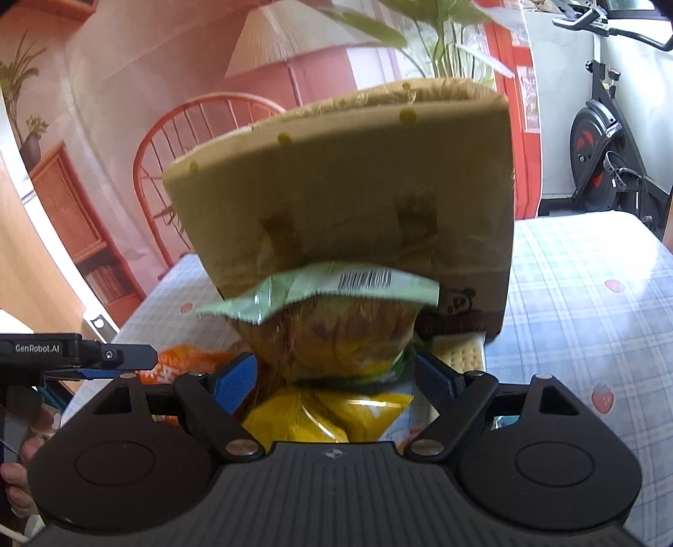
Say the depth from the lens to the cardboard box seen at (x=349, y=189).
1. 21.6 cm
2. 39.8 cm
1
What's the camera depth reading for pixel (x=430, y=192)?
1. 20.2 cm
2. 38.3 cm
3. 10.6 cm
1
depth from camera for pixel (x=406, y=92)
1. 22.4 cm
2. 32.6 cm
2
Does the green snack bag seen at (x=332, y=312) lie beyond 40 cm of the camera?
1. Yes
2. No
2
